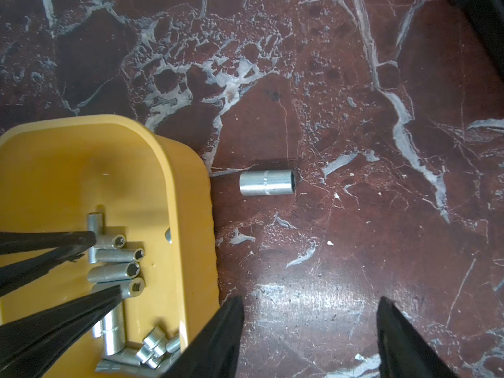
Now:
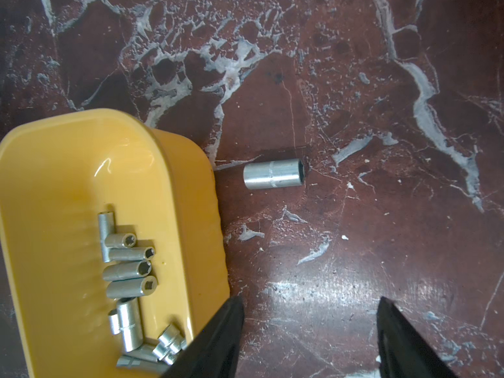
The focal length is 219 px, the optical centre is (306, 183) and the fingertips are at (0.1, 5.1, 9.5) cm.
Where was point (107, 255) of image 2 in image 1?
[94, 256]
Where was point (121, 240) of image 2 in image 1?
[111, 241]
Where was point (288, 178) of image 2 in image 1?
[281, 187]
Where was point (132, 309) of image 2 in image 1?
[116, 312]
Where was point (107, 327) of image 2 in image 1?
[88, 330]
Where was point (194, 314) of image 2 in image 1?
[189, 314]
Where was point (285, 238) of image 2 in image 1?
[275, 243]
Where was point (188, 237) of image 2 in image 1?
[185, 238]
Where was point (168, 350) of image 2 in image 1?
[153, 352]
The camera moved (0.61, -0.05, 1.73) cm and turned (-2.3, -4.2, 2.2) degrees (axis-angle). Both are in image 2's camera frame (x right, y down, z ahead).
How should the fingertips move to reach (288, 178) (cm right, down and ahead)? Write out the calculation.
Same point in image 1: (281, 187)
Lens distortion: small
Without the rotation = (281, 187) rotated by (2.3, 4.2, -2.2) degrees = (297, 179)
Shift in x = 297 - 288 = 9 px, too small to triangulate
Depth: about 16.7 cm
Right of the camera = (x - centre x) * depth / focal length = (288 - 306) * 16.7 / 219 = -1.4 cm
Down from the camera = (y - centre y) * depth / focal length = (178 - 183) * 16.7 / 219 = -0.4 cm
Offset = (right, down, depth) - fingertips = (-1.4, -0.4, 16.7) - (0.1, 5.1, 9.5) = (-1.5, -5.5, 7.2) cm
Is that point where the fingertips would close? no
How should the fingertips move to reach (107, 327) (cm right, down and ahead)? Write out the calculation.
Same point in image 1: (88, 330)
Lens distortion: small, but non-square pixels can throw off triangulation
Depth: about 22.9 cm
Right of the camera: about -20.8 cm
Down from the camera: about 14.1 cm
Offset = (right, down, depth) - fingertips = (-20.8, 14.1, 22.9) - (0.1, 5.1, 9.5) = (-20.9, 9.0, 13.4) cm
Is that point where the fingertips would close? no
